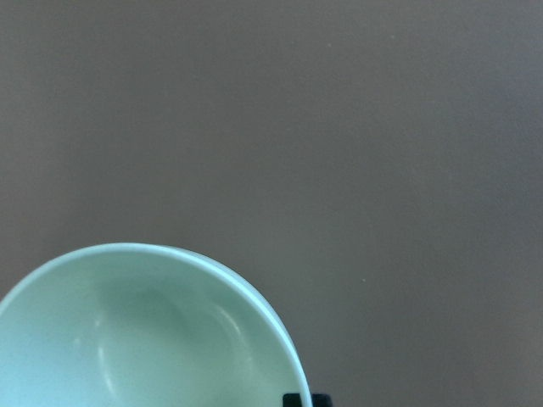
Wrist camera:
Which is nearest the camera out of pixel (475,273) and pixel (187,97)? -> pixel (475,273)
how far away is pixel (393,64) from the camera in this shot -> 177 mm
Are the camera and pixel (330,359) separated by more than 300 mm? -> no
